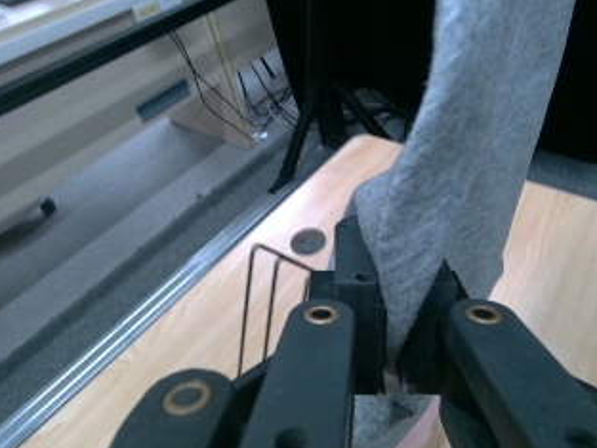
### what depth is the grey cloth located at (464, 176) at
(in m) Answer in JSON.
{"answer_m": 0.077}

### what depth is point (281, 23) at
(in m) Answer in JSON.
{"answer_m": 1.332}

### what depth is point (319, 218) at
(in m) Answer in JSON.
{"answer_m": 0.590}

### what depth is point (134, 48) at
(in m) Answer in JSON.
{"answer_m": 0.986}

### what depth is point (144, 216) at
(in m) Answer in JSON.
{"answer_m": 1.615}

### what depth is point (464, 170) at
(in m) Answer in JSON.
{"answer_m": 0.077}

